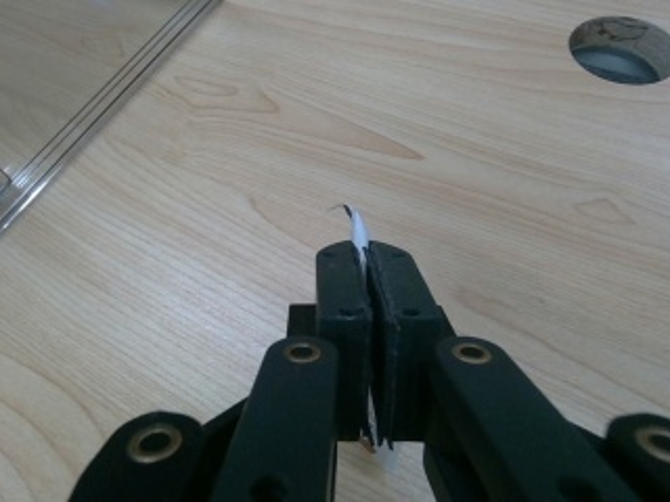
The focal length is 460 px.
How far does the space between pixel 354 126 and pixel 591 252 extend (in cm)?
10.9

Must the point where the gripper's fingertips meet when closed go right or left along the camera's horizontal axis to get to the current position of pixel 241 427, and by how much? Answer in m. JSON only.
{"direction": "left", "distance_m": 0.017}

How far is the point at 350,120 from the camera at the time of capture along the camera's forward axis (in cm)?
20.8

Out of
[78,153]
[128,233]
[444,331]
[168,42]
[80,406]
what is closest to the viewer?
[444,331]

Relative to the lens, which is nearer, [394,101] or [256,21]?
[394,101]

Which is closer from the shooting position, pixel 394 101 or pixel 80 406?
pixel 80 406

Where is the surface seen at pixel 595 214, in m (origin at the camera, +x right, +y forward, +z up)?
(0.100, 0.178, 0.014)

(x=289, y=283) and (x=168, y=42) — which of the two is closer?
(x=289, y=283)

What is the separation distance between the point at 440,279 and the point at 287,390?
115 millimetres

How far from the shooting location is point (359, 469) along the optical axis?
136 millimetres

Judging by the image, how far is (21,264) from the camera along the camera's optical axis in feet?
0.594

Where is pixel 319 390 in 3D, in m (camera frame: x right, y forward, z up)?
(-0.002, 0.063, -0.019)

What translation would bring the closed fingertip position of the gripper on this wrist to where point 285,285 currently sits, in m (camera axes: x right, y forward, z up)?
(-0.024, 0.058, -0.007)

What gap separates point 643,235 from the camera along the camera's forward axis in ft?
0.566

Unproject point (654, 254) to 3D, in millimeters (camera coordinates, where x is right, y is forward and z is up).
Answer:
(116, 169, -1)

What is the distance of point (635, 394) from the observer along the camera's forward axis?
14.6 cm

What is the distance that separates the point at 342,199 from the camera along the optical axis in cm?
18.8

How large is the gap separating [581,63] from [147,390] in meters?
0.253

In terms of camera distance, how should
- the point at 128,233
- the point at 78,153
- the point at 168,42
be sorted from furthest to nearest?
the point at 168,42, the point at 78,153, the point at 128,233

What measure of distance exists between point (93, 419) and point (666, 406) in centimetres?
18.5

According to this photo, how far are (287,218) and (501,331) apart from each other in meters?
0.091

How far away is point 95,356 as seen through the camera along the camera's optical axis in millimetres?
161

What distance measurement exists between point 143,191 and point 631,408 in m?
0.198

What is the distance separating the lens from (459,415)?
6.3 centimetres

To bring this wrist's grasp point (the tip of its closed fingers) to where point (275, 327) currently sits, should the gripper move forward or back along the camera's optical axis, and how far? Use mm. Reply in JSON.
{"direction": "forward", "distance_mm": 50}

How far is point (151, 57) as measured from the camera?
0.235 metres

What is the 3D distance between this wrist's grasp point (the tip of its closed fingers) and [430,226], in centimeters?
7.5
